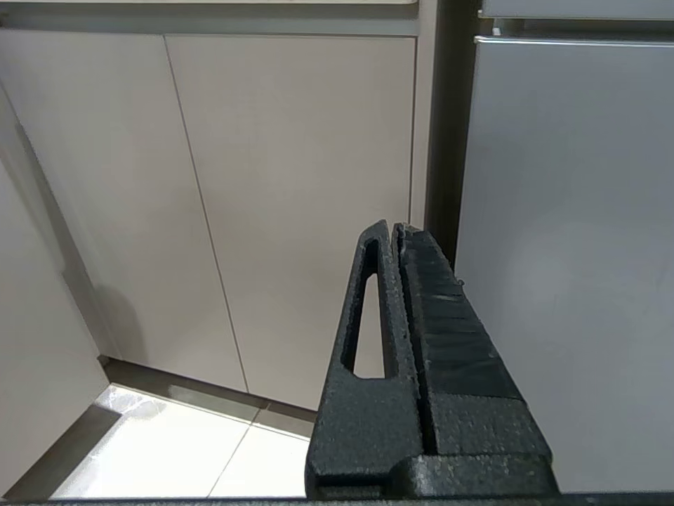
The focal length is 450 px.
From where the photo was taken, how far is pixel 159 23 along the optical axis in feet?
1.785

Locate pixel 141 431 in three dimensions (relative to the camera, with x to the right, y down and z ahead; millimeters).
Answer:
(-417, 380, 979)

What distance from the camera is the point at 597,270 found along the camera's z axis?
1.386 feet

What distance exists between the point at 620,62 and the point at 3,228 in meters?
0.821

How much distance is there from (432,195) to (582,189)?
193mm

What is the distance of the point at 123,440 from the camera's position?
0.968 meters

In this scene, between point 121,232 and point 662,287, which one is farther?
point 121,232

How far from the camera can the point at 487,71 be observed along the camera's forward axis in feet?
1.231

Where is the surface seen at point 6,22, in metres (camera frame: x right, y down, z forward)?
(-0.448, -0.313, 0.632)

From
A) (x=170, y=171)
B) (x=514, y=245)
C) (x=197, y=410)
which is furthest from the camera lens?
(x=197, y=410)

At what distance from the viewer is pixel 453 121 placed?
1.679ft

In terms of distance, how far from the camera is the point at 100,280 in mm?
874

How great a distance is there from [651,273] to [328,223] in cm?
37.5

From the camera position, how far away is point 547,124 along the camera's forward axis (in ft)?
1.238

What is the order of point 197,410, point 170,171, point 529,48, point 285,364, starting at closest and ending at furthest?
1. point 529,48
2. point 170,171
3. point 285,364
4. point 197,410

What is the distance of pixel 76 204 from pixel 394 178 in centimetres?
55.9

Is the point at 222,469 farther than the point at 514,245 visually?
Yes

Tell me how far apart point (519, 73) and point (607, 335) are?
11.06 inches

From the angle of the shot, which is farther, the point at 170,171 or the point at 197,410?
the point at 197,410

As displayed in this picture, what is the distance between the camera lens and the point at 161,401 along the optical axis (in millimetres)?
1031

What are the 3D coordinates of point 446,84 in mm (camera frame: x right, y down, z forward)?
(118, -181, 482)

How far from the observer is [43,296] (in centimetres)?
78.9

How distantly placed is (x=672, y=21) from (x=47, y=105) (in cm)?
76.9
